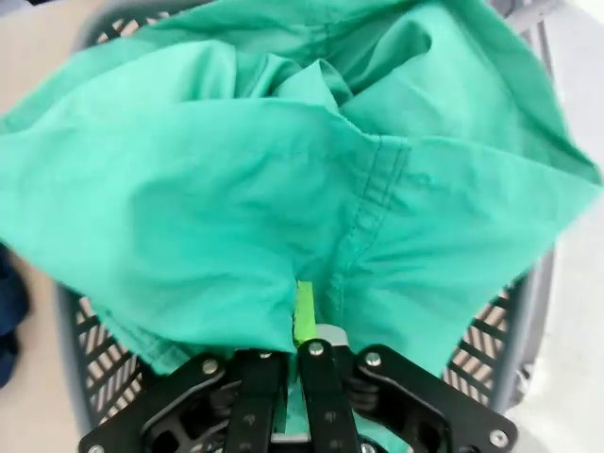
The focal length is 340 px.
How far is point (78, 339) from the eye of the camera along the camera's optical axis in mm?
129

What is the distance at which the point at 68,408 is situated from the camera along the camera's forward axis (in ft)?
0.794

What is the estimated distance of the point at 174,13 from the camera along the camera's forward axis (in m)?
0.127

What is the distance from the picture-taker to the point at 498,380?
0.152 m

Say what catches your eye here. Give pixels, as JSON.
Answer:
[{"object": "green garment", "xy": [284, 188]}]

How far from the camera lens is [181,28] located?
128 millimetres

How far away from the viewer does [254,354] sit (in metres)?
0.106

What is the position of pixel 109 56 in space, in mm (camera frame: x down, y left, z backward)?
(-77, 83, -117)

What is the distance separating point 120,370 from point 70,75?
159 mm

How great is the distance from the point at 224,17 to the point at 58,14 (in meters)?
0.238

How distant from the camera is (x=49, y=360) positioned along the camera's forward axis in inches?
9.34

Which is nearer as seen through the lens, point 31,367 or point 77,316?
point 77,316

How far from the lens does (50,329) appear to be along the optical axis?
235 mm

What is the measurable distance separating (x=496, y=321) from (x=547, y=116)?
107 millimetres

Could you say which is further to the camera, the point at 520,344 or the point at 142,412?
the point at 520,344

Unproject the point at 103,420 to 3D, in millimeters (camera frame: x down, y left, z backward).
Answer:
(97, 104, -140)

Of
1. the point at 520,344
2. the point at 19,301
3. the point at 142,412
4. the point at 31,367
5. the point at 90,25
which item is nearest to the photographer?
the point at 142,412

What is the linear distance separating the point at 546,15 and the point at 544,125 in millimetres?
604
